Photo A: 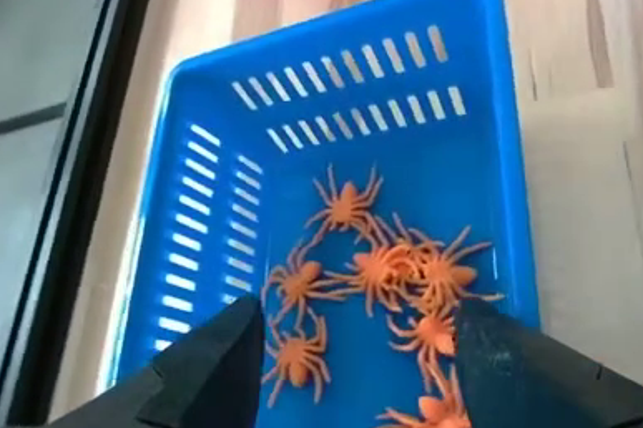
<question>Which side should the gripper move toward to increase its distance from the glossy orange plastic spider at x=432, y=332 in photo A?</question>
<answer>left</answer>
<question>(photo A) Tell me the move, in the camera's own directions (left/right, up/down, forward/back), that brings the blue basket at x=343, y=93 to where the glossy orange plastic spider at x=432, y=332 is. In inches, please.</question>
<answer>right 1.0 in, down 3.1 in, back 0.8 in</answer>
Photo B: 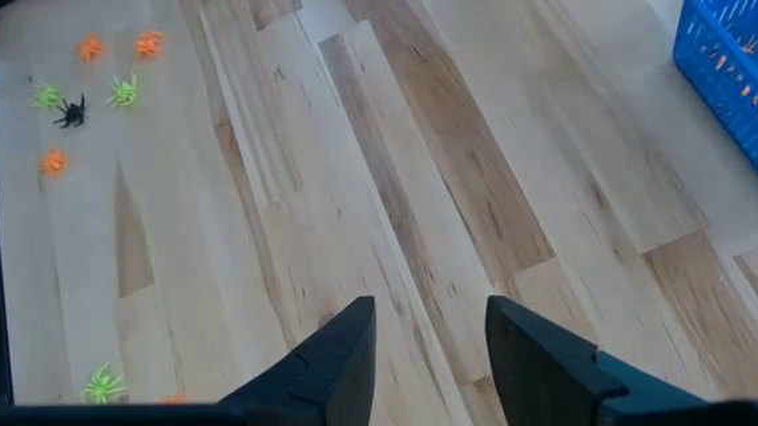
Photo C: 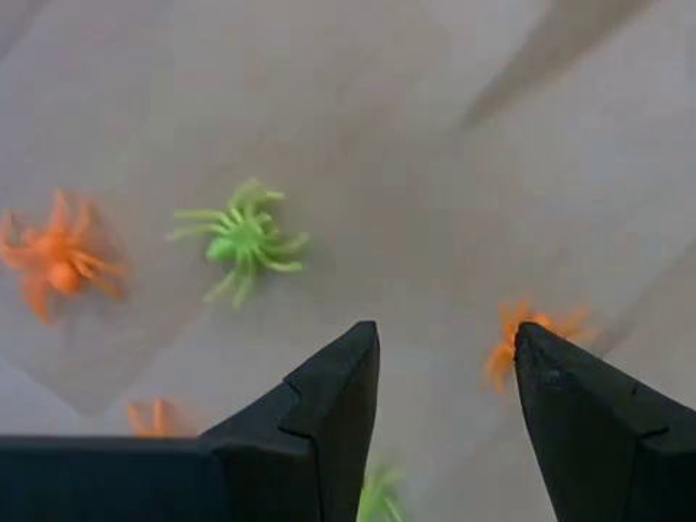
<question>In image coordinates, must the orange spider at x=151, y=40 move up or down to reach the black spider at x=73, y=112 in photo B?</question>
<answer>down</answer>
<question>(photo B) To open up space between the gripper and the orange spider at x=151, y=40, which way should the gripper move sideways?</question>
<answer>right</answer>
